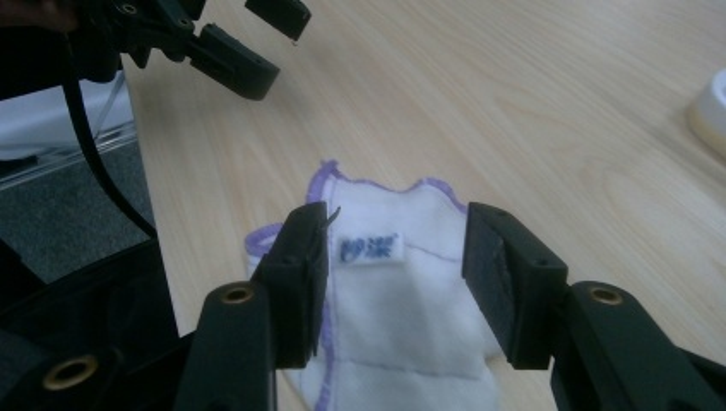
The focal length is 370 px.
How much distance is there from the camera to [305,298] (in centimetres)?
7.5

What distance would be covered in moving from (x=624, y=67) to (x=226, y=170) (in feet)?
0.990

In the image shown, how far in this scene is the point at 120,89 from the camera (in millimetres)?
1125

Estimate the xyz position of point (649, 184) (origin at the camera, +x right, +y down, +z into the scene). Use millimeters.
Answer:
(171, -13, 220)

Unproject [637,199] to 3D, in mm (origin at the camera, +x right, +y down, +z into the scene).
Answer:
(160, -3, 214)

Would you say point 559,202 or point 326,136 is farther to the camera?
point 326,136

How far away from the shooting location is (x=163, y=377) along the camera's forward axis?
0.201 feet

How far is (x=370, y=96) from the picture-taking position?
0.274m

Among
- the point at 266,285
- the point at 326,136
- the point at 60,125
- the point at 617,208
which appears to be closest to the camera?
the point at 266,285

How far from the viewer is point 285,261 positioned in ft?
0.243

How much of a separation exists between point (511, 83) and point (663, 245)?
0.147 metres

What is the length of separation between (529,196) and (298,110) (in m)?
0.165

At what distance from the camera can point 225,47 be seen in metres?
0.184

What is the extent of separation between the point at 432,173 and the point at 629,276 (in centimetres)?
11.6

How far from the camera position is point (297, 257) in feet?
0.244

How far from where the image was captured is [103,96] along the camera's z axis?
44.24 inches

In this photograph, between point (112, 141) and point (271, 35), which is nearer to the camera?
point (271, 35)
